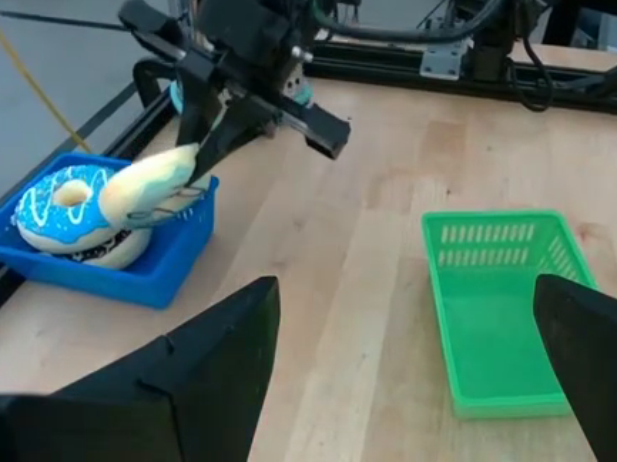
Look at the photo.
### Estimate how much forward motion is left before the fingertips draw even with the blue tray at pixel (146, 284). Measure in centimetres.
~19.5 centimetres.

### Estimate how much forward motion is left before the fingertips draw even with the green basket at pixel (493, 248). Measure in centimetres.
~25.2 centimetres.

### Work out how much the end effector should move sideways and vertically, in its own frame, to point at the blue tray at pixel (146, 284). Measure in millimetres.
167 millimetres to the left, then 108 millimetres down.

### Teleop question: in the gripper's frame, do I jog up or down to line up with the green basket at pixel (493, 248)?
Down.

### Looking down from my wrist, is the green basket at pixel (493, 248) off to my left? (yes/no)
No.

